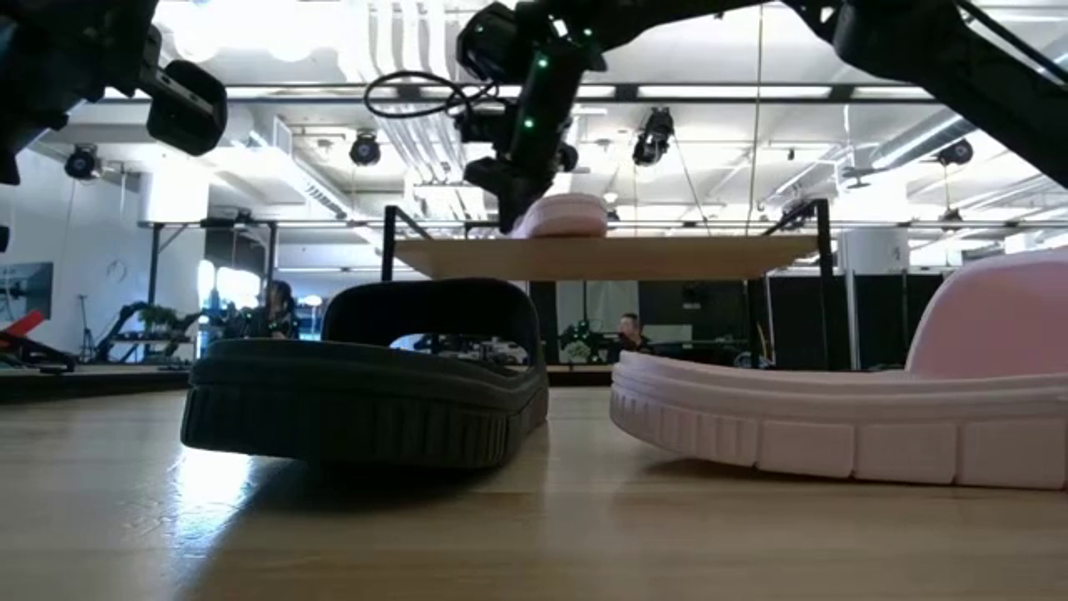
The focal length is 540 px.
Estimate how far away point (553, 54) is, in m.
0.52
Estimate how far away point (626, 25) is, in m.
0.53
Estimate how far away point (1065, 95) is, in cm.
39.0
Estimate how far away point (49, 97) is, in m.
0.35
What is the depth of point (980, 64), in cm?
41.0
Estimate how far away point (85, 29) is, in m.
0.32
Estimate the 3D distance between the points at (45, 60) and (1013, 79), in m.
0.66
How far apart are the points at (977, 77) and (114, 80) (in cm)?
61.0
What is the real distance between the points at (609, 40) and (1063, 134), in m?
0.37
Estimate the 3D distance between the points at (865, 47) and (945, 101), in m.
0.08
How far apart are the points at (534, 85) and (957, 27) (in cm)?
34.4
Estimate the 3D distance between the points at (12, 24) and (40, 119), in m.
0.06
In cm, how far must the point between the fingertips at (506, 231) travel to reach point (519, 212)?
4.2
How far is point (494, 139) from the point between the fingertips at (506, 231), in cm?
11.1
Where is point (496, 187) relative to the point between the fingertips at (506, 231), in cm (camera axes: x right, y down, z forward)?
-0.3, -2.6, -12.4
